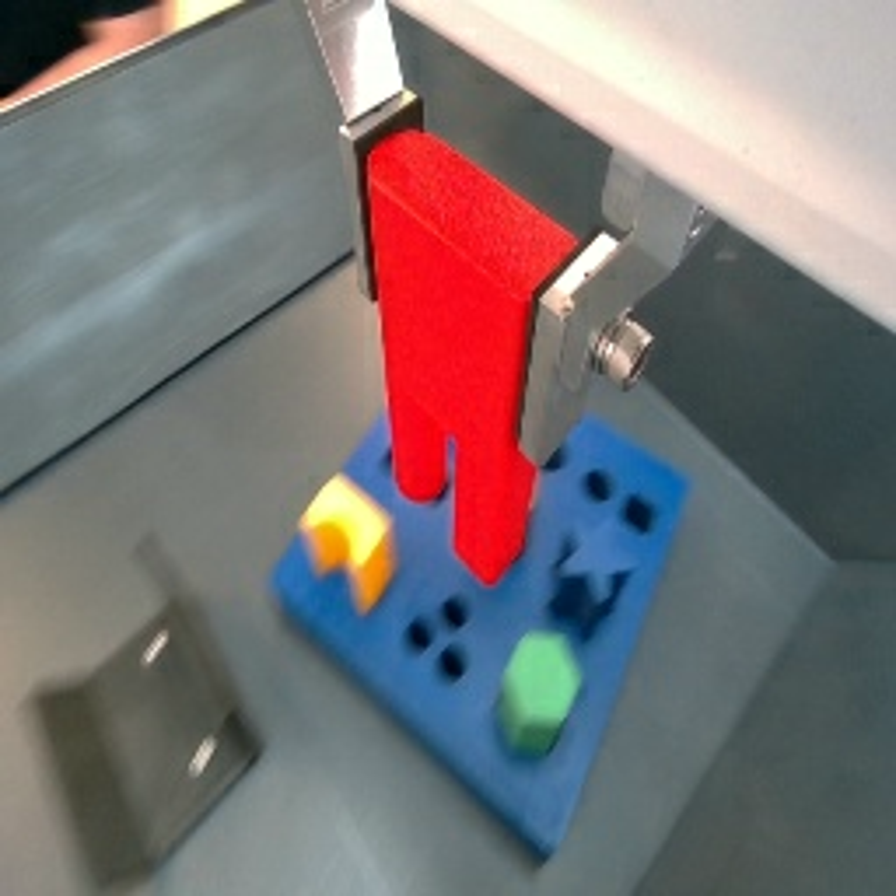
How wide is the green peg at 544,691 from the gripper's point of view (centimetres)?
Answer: 3.8 centimetres
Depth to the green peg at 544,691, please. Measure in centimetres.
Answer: 29.9 centimetres
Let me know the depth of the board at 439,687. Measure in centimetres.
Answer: 35.1 centimetres
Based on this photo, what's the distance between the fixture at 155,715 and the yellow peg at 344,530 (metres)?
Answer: 0.178 metres
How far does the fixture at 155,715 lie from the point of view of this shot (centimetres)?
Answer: 38.7 centimetres
